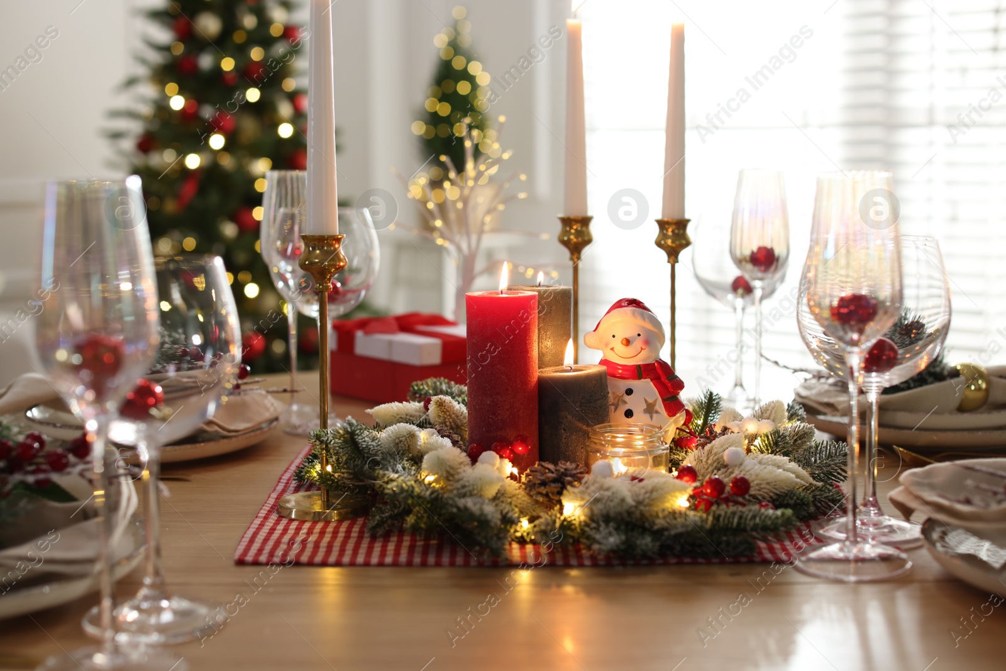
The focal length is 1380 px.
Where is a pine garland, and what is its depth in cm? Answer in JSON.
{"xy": [573, 499], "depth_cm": 81.5}
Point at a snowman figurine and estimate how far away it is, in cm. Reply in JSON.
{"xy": [638, 368], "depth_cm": 91.5}
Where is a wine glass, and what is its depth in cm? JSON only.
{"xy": [853, 324], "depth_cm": 80.1}
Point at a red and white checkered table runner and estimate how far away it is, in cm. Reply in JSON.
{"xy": [415, 548], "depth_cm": 82.7}
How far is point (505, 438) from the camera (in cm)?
87.1
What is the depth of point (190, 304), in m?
0.762
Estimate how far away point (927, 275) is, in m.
0.827
